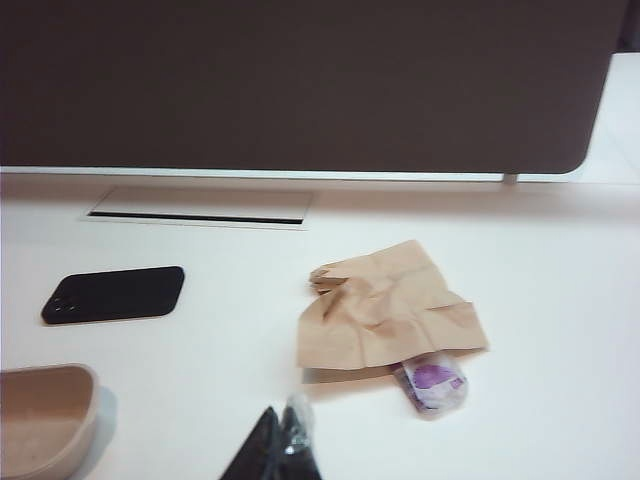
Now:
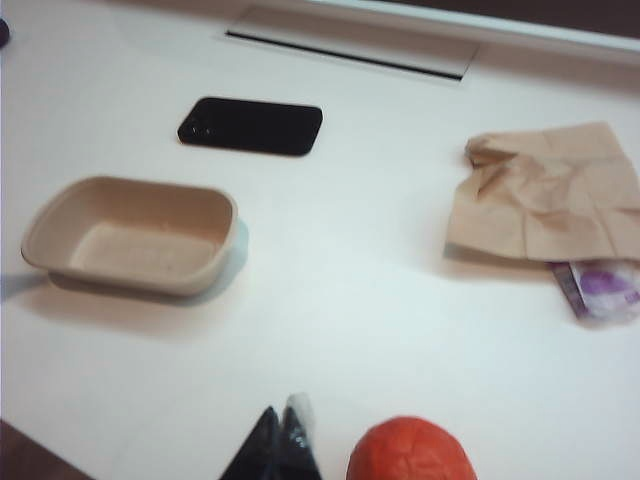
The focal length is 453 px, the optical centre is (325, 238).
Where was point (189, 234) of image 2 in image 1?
[54, 416]
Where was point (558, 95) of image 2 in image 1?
[378, 224]
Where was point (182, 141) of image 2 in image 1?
[46, 322]
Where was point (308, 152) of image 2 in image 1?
[172, 310]
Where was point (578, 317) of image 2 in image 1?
[418, 411]
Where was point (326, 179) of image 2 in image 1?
[191, 331]
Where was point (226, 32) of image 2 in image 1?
[89, 213]
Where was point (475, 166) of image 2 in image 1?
[321, 293]
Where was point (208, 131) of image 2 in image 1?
[73, 308]
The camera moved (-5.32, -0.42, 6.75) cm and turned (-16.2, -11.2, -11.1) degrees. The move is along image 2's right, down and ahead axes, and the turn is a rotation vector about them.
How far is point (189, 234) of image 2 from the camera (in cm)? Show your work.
In image 1: (54, 416)
Lens distortion: small
Corrected for the turn = (54, 416) rotated by (16.2, 11.2, 11.1) degrees = (160, 232)
Shift in x = 160 - 189 = -29 px
Pixels from centre = 160 - 325 = -165 px
Depth = (focal length * move right - pixels from centre * move ahead) / shift = (453 * (-5.32) - (-165) * 6.75) / (-29) = (-2409.96 - (-1113.75)) / (-29) = -1296.21 / (-29) = 44.7 cm
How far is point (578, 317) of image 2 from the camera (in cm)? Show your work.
In image 1: (418, 411)
Lens distortion: small
Corrected for the turn = (418, 411) rotated by (16.2, 11.2, 11.1) degrees = (482, 303)
Shift in x = 482 - 578 = -96 px
Pixels from centre = 482 - 325 = 157 px
Depth = (focal length * move right - pixels from centre * move ahead) / shift = (453 * (-5.32) - 157 * 6.75) / (-96) = (-2409.96 - 1059.75) / (-96) = -3469.71 / (-96) = 36.1 cm
